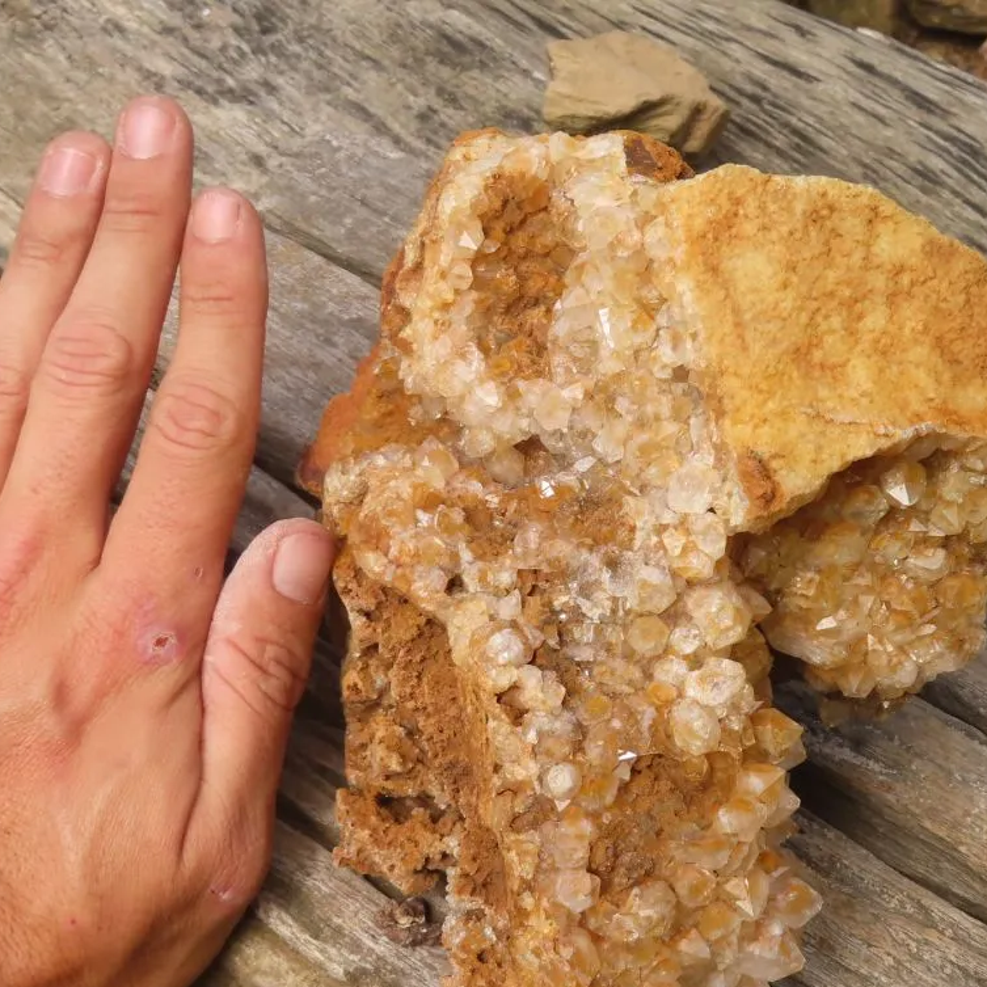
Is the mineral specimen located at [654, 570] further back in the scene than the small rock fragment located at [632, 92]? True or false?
False
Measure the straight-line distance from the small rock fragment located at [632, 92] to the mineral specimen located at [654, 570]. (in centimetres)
Estimated: 17.0 cm.
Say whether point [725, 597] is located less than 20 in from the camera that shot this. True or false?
True
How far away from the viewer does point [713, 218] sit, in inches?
Approximately 11.7 in.
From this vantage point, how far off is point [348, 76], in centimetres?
Depth: 44.1 cm.
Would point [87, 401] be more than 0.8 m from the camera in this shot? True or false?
False
